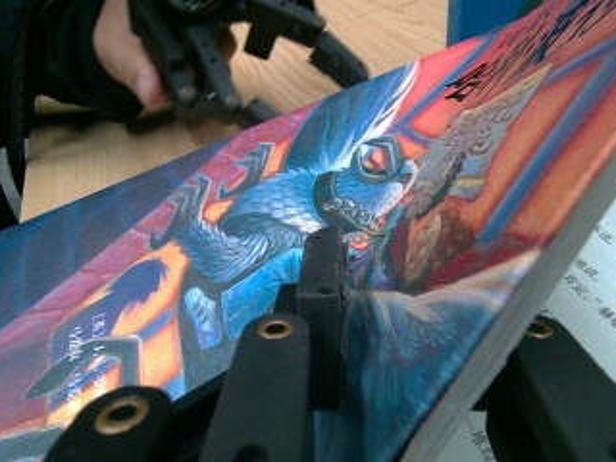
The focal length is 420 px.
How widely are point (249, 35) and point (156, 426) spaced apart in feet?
0.860

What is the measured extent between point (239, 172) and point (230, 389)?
120 mm

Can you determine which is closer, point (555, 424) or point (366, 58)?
point (555, 424)

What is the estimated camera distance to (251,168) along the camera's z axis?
0.168 m

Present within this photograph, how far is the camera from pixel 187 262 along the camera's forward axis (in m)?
0.134

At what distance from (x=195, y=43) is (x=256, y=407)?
0.214 m

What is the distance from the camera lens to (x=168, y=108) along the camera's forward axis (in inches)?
13.91

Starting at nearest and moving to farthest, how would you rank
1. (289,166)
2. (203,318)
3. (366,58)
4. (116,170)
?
(203,318) → (289,166) → (116,170) → (366,58)

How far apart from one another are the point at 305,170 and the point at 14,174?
0.290m

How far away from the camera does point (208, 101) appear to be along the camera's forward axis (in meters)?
0.226

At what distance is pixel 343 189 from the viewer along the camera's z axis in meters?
0.134

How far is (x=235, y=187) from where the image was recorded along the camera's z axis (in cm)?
16.4

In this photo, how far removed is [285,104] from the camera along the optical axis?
12.91 inches

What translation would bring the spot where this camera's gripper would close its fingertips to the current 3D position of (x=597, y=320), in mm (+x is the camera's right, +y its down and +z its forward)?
(65, 19, 2)

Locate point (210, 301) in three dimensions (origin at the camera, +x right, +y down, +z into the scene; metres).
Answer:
(-0.026, 0.019, 0.115)

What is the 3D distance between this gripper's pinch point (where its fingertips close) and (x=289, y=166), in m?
0.064

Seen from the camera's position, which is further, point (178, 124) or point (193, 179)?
point (178, 124)

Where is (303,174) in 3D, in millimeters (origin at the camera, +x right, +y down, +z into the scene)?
(-1, -21, 153)

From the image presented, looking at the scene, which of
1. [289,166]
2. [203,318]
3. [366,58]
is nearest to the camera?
[203,318]

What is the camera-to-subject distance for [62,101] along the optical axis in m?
0.317

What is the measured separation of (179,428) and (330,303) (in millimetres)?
30

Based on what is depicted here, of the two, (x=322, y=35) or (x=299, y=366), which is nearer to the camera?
(x=299, y=366)

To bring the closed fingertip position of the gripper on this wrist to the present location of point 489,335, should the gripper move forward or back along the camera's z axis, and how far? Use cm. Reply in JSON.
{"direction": "back", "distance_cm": 5.5}

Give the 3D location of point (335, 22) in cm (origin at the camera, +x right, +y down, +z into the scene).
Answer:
(2.8, -20.6, 41.1)

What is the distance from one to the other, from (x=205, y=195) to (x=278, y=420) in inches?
4.96

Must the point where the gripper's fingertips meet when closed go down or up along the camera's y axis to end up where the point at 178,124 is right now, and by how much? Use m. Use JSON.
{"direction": "up", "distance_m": 0.090}

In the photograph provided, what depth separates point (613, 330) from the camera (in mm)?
110
